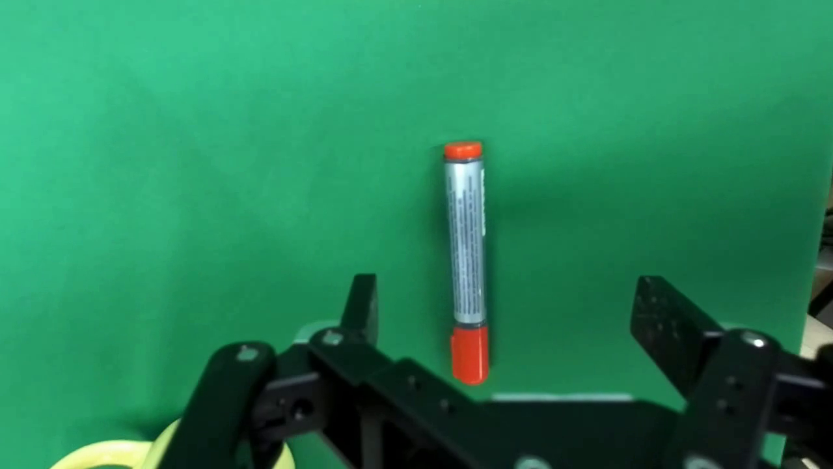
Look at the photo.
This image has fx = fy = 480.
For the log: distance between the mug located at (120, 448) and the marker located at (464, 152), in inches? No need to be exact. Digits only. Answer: 10
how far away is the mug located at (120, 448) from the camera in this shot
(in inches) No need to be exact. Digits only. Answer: 10
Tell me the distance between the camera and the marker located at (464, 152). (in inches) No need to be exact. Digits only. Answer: 8
